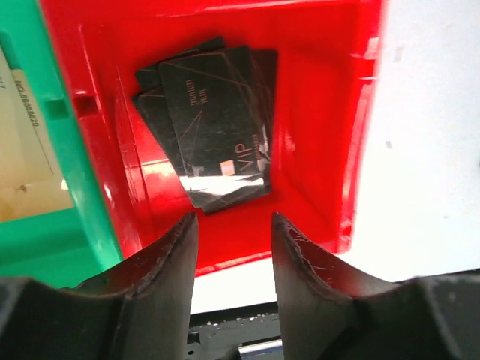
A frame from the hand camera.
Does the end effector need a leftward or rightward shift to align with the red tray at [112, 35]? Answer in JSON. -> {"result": "left"}
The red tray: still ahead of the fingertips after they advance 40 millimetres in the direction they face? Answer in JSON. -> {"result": true}
